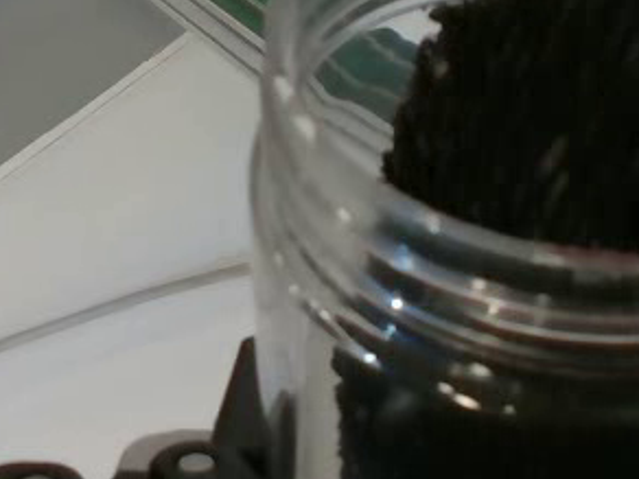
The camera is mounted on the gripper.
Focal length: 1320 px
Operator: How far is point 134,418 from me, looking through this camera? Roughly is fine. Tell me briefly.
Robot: Close to 73 cm.
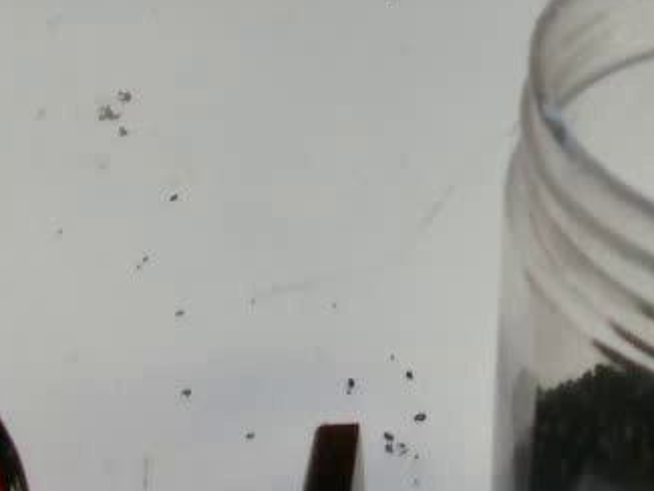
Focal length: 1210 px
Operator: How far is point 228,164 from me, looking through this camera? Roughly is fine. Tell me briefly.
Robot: Close to 40 cm.
